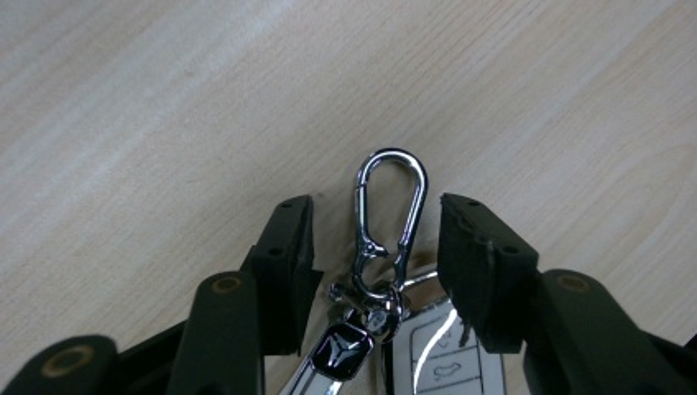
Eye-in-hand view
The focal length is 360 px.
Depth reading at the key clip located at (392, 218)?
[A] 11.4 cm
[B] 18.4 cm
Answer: A
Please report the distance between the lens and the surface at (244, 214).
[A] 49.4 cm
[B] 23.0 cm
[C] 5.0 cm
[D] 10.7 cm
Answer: D
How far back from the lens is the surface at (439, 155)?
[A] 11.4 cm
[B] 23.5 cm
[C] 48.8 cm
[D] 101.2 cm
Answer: A
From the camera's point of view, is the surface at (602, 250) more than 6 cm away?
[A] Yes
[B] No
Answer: A
